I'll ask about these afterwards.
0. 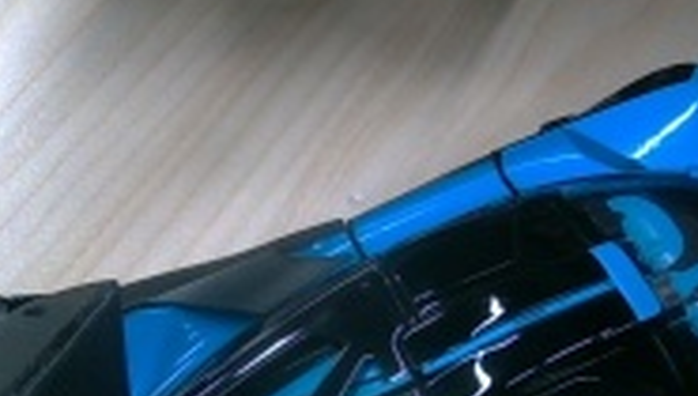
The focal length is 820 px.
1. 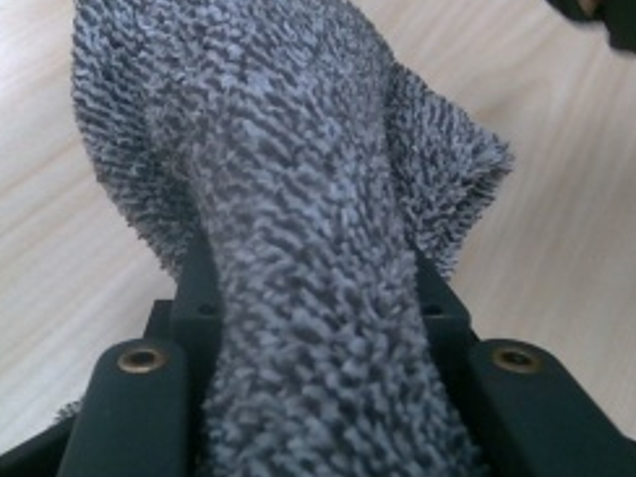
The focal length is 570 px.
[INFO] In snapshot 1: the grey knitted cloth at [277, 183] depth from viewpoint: 7.3 cm
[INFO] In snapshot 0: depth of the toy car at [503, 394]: 10.2 cm
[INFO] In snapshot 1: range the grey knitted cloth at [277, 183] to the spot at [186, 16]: 4.0 cm
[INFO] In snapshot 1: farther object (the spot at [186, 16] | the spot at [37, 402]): the spot at [37, 402]
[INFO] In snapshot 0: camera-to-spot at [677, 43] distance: 17.5 cm
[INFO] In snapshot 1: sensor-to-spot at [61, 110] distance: 21.9 cm
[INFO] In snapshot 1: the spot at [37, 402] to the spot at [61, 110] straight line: 11.8 cm
